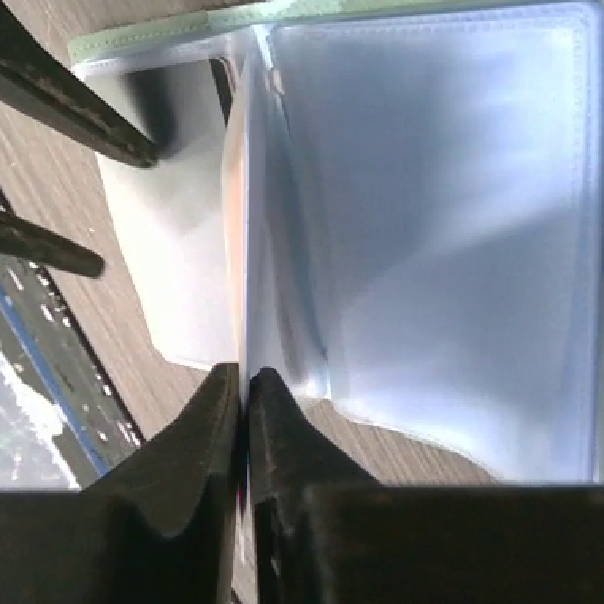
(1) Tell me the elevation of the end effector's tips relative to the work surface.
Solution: 0.037 meters
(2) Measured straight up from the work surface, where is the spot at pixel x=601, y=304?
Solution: 0.000 meters
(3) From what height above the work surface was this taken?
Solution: 0.114 meters
